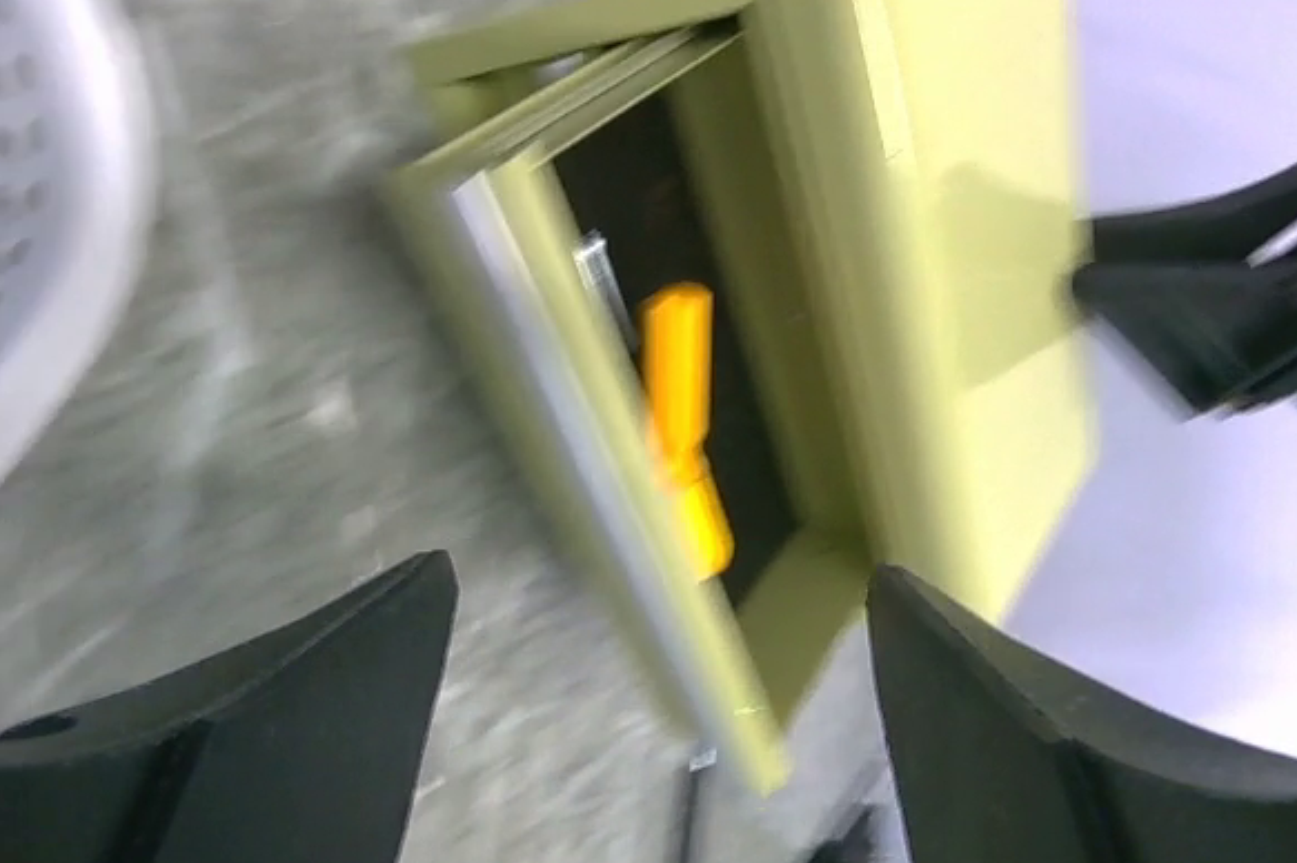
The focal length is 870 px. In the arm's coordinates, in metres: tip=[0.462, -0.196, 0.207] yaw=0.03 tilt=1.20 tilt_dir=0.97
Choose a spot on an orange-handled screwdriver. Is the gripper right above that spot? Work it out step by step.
Orange-handled screwdriver: at (684, 448)
Where the gripper would land: (140, 517)
Offset right in the image ≈ 0.119 m
Offset up in the image ≈ 0.022 m
Image right, in the arm's axes = (cos(yaw), sin(yaw)) = (cos(0.03), sin(0.03)) = (1.000, 0.030)
Image up, in the arm's axes = (-sin(yaw), cos(yaw)) = (-0.030, 1.000)
Move = offset right * image right + offset up * image up = 0.119 * (1.000, 0.030) + 0.022 * (-0.030, 1.000) = (0.118, 0.026) m
Target = tip + move = (0.462, -0.196) + (0.118, 0.026) = (0.580, -0.170) m
Distance to move = sqrt(0.118^2 + 0.026^2) = 0.121 m
Lined up (within 0.02 m)? 0.121 >= 0.02, so no
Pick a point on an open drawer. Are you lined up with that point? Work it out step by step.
Open drawer: at (581, 461)
Where the gripper would land: (140, 517)
Offset right in the image ≈ 0.058 m
Offset up in the image ≈ 0.018 m
Image right, in the arm's axes = (cos(yaw), sin(yaw)) = (cos(0.03), sin(0.03)) = (1.000, 0.030)
Image up, in the arm's axes = (-sin(yaw), cos(yaw)) = (-0.030, 1.000)
Move = offset right * image right + offset up * image up = 0.058 * (1.000, 0.030) + 0.018 * (-0.030, 1.000) = (0.057, 0.020) m
Target = tip + move = (0.462, -0.196) + (0.057, 0.020) = (0.519, -0.176) m
Distance to move = sqrt(0.057^2 + 0.020^2) = 0.060 m
Lined up (within 0.02 m)? 0.060 >= 0.02, so no
